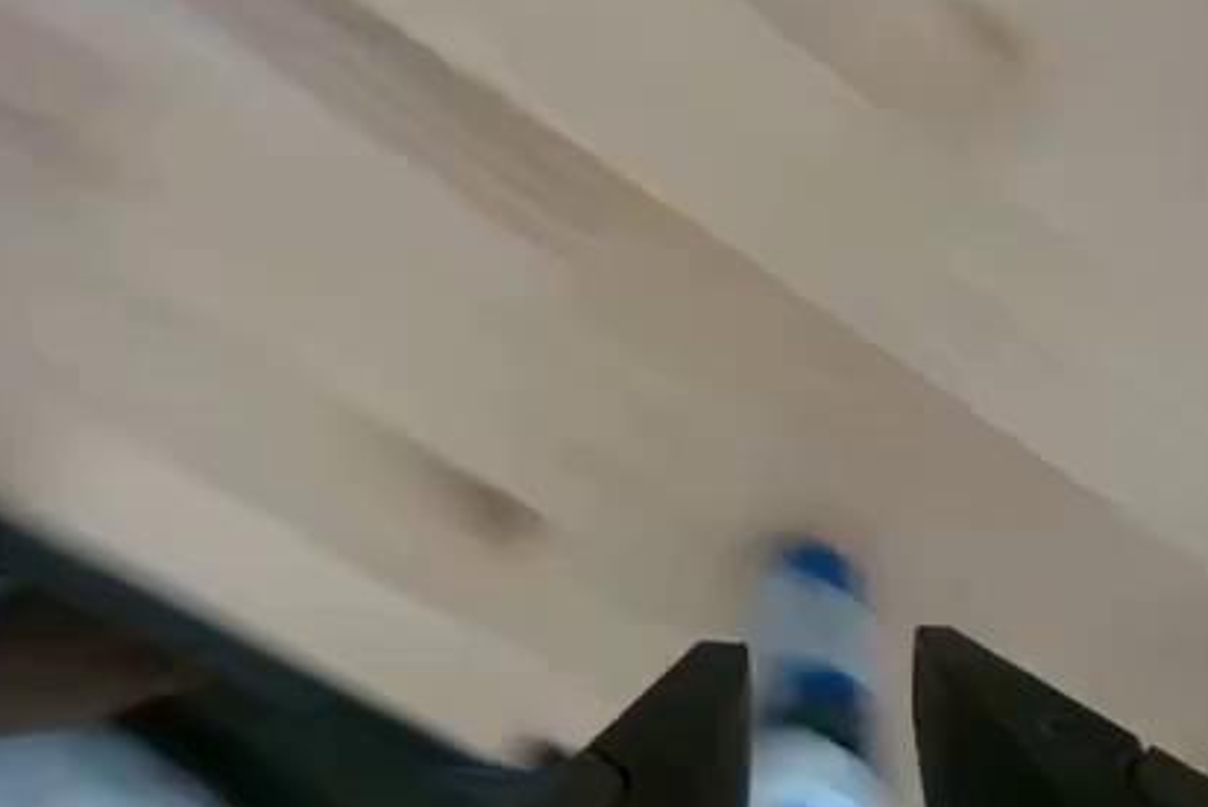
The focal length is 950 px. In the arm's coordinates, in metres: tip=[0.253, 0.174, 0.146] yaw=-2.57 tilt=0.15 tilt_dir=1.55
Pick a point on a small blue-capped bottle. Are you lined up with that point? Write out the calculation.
Small blue-capped bottle: at (813, 735)
Spot straight below the gripper: (829, 301)
Error right in the image ≈ 0.000 m
Error up in the image ≈ -0.070 m
Image right, in the arm's axes = (cos(yaw), sin(yaw)) = (cos(-2.57), sin(-2.57)) = (-0.841, -0.541)
Image up, in the arm's axes = (-sin(yaw), cos(yaw)) = (0.541, -0.841)
Move = error right × image right + error up × image up = 0.000 × (-0.841, -0.541) + (-0.070) × (0.541, -0.841) = (-0.038, 0.059) m
Target = tip + move = (0.253, 0.174) + (-0.038, 0.059) = (0.215, 0.233) m
Distance to move = √((-0.038)² + 0.059²) = 0.070 m
Lined up (within 0.02 m)? 0.070 ≥ 0.02, so no
